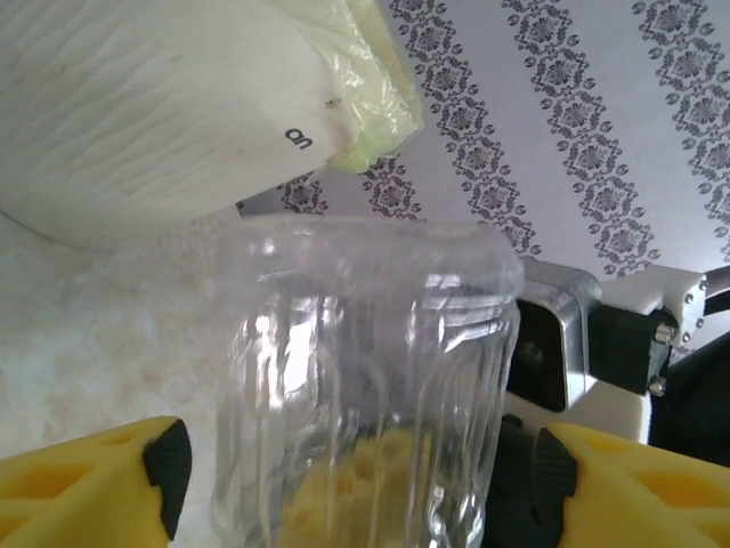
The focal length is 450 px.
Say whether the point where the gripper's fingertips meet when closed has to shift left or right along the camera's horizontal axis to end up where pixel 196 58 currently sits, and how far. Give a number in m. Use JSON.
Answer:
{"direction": "left", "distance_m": 0.078}

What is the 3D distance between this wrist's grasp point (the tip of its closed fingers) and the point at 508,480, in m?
0.091

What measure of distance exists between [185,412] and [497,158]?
50.5cm

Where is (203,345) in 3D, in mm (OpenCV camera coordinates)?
(-168, 74, 488)

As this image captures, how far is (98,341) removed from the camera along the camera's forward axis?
1.219ft

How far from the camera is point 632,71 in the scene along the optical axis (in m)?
0.559

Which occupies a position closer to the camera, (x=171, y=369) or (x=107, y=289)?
(x=107, y=289)

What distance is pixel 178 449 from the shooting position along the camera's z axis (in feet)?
0.301

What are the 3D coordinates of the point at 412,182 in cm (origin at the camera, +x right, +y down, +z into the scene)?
(8.1, -14.1, 66.1)

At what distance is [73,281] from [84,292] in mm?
13

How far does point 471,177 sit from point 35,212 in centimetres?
51.3

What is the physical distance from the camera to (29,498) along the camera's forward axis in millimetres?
70

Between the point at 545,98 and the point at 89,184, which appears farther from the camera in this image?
the point at 545,98

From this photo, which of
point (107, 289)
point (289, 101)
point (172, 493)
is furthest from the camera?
point (107, 289)

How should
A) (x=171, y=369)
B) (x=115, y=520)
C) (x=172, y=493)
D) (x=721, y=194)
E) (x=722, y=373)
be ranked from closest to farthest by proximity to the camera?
(x=115, y=520), (x=172, y=493), (x=722, y=373), (x=171, y=369), (x=721, y=194)

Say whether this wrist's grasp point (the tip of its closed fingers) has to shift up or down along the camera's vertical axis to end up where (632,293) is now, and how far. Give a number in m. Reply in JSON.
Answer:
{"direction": "up", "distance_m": 0.029}

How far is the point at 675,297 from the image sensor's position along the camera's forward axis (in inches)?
5.12

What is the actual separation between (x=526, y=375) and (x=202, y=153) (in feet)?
0.807

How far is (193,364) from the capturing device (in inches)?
18.24

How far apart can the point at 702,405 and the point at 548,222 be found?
0.481 m

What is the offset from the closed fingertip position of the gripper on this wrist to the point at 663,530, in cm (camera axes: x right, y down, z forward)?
(3.9, -0.2, -3.6)

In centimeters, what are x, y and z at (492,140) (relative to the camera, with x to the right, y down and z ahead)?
(18.7, -19.0, 62.1)

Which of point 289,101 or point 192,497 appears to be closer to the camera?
point 289,101

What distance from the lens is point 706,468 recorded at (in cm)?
7.0

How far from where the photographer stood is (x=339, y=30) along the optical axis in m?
0.215

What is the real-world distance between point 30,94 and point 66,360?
0.671ft

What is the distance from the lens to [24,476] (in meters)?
0.069
